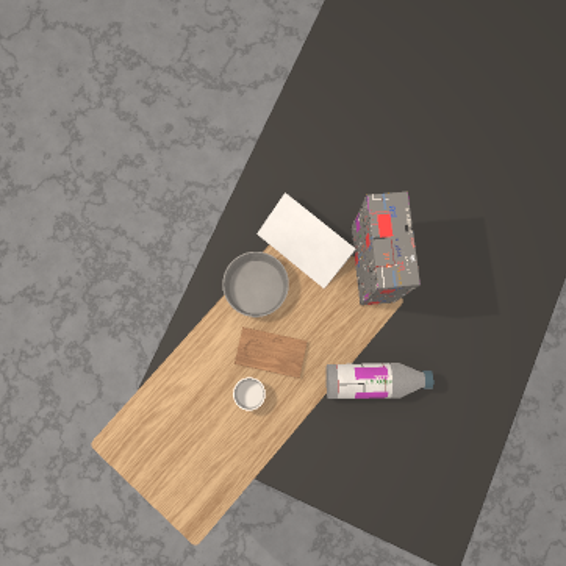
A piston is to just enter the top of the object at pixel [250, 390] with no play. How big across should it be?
49 mm
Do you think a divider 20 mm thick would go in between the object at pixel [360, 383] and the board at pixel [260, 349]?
yes
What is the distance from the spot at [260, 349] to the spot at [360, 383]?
178 mm
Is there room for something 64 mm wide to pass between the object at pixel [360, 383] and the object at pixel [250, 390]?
yes
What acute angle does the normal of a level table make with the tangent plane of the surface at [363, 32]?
90 degrees
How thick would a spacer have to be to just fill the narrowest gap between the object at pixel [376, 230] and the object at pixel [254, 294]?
120 mm
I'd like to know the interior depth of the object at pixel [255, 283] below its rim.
35 mm
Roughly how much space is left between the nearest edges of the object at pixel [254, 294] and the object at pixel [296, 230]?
25 mm
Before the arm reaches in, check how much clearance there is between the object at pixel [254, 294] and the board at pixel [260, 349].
21 mm
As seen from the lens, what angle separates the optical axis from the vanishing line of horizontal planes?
81 degrees
